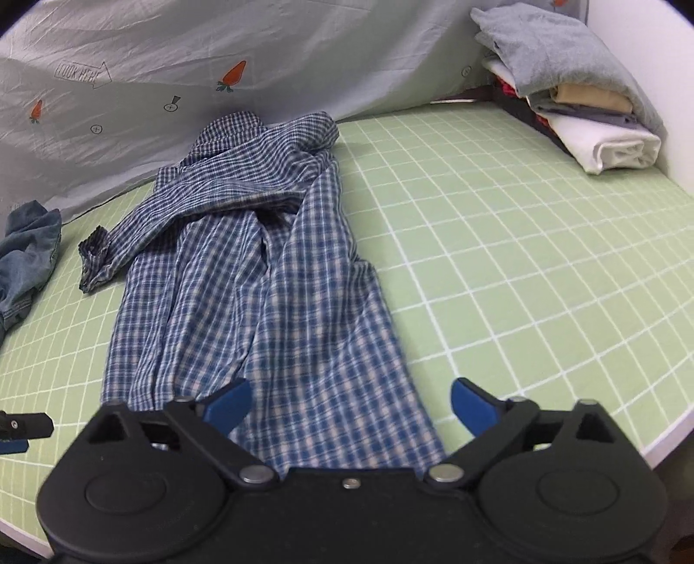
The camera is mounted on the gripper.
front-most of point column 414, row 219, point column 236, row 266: point column 236, row 266
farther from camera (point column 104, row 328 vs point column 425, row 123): point column 425, row 123
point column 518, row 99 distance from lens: 46.5 centimeters
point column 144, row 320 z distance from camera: 26.5 centimeters
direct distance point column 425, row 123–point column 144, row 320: 53.7 centimeters
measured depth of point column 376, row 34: 42.6 centimeters
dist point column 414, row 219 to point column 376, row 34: 39.6 centimeters
